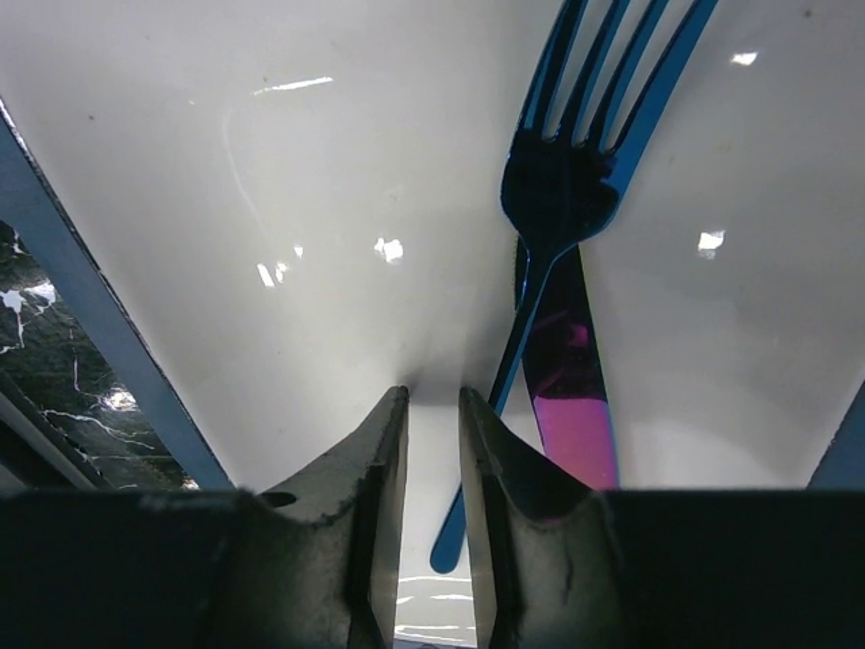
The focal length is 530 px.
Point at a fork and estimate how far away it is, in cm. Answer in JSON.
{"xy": [565, 181], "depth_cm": 10.3}
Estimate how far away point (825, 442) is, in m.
0.148
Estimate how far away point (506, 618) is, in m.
0.066
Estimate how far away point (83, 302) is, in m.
0.158
